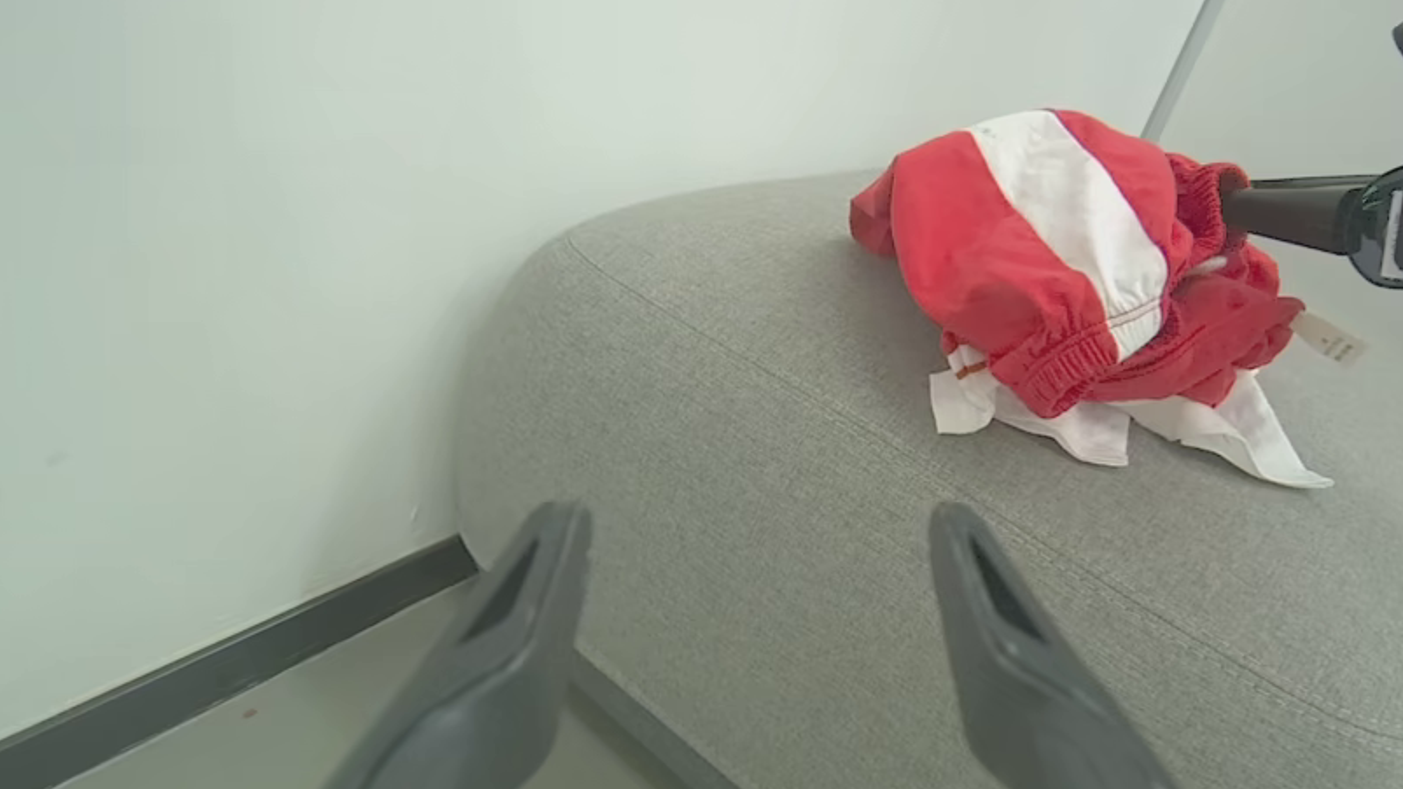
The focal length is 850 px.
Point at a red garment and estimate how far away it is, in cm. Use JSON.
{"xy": [1076, 270], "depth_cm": 30.4}
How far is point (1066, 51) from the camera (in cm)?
105.8
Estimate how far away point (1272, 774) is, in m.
0.32
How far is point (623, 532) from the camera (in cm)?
45.2
